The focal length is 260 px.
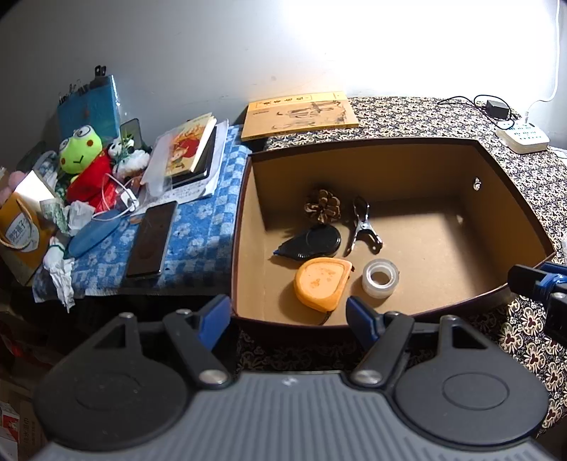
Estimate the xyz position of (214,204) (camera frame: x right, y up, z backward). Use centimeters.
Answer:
(-13.5, 5.4, -44.5)

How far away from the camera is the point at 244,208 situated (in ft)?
0.88

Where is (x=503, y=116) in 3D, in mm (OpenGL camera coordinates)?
(582, 325, -494)

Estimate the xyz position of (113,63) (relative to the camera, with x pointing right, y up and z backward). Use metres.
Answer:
(-0.482, 0.463, -0.474)

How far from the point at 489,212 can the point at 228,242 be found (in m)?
0.38

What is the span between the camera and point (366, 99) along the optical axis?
1.965 feet

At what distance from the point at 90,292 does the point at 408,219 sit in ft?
1.80

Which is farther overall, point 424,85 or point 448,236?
point 424,85

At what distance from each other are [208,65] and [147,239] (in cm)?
45.6

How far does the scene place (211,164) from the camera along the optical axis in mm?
517

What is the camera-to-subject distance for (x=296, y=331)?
7.22 inches

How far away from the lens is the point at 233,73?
0.57 m

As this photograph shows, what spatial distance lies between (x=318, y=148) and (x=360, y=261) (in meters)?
0.15

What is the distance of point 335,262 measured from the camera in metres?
0.30

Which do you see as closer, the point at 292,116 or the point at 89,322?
the point at 292,116

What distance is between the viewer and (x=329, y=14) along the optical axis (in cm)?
44.8

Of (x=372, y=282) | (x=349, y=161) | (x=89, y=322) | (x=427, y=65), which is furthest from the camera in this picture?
(x=89, y=322)

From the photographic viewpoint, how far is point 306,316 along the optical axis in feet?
0.94

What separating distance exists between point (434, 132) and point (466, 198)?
0.23 m

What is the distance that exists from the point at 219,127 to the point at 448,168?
1.731 ft

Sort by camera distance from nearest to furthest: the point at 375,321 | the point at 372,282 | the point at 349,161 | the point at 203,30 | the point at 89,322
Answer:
the point at 375,321, the point at 372,282, the point at 349,161, the point at 203,30, the point at 89,322

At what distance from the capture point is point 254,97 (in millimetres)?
623
